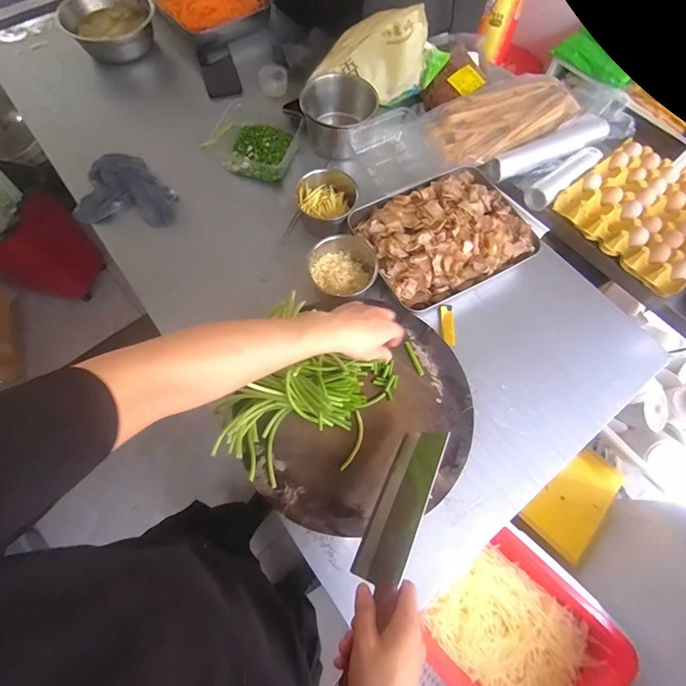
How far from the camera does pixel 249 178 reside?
31.41 inches

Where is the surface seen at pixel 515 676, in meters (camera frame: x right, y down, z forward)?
(0.306, 0.592, 0.665)

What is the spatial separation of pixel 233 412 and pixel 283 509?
150mm

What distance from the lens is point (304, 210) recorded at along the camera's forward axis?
71.3cm

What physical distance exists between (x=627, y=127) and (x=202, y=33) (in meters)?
1.48

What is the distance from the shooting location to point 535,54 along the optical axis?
6.160ft

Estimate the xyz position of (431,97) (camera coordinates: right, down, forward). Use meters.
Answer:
(0.212, -0.590, 0.900)

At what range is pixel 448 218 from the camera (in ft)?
2.22

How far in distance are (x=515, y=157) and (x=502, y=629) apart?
950 millimetres

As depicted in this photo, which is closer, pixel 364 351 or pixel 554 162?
pixel 364 351

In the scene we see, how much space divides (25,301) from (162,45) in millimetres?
1128

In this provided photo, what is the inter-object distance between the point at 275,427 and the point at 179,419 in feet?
3.14

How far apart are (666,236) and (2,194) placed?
1.81 meters

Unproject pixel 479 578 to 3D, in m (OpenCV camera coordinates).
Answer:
(0.269, 0.463, 0.735)

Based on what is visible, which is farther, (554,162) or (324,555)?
(554,162)

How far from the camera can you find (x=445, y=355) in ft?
1.93

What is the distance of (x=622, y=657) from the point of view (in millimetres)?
626

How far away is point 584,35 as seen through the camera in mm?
1390

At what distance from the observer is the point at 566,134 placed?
866mm

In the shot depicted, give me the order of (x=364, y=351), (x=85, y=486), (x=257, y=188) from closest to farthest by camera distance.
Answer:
(x=364, y=351)
(x=257, y=188)
(x=85, y=486)

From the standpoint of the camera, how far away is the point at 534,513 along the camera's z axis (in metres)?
1.04

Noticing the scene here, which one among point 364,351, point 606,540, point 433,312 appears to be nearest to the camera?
point 364,351

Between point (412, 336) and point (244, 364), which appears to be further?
point (412, 336)
